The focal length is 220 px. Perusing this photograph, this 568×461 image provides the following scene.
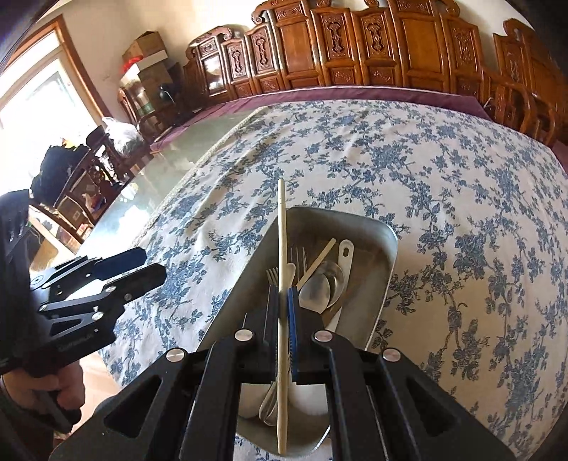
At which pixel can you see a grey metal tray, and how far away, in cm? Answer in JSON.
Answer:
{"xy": [382, 248], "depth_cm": 20.0}

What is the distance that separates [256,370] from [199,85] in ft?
6.505

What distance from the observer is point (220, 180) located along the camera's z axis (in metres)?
0.391

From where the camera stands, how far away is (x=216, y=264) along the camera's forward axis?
28.0 cm

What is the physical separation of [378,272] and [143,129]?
1796 mm

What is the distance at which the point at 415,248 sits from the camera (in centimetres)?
21.1

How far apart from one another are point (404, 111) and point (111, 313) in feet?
2.041

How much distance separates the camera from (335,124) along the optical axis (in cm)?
42.5

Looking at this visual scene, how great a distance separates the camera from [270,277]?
0.730 feet

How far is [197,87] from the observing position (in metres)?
1.405

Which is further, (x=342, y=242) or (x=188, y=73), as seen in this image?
(x=188, y=73)

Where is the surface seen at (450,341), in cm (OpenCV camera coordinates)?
(15.6, 9.5, 14.2)

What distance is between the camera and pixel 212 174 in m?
0.433

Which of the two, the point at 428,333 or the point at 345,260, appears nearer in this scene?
the point at 428,333

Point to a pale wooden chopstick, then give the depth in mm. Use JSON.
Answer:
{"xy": [282, 227], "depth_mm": 151}

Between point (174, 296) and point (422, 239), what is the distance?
325mm

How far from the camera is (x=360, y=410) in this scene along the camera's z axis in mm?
44

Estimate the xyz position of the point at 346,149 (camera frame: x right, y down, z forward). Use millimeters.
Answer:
(113, -160, 354)
